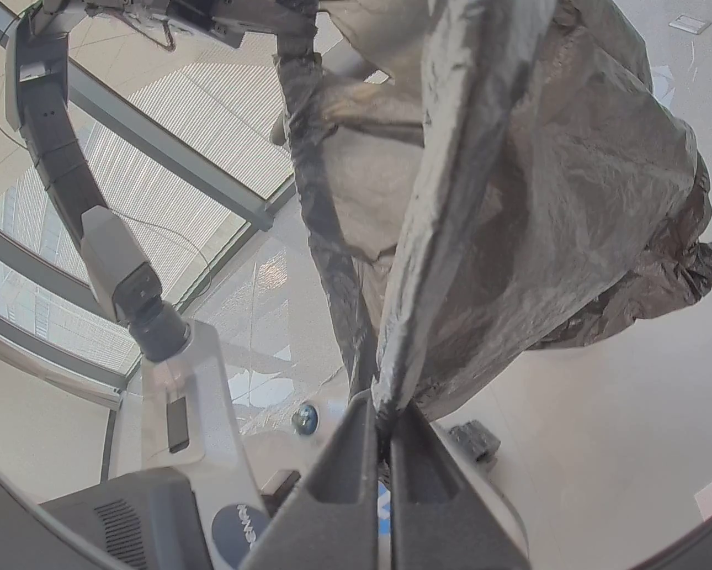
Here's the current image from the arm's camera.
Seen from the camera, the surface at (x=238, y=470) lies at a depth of 283 mm.
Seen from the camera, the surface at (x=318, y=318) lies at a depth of 898 mm.
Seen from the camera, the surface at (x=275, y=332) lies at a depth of 1023 mm.
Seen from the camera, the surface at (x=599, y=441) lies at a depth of 317 mm.
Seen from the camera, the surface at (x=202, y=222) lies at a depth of 1442 mm.
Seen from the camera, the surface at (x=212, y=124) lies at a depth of 1132 mm.
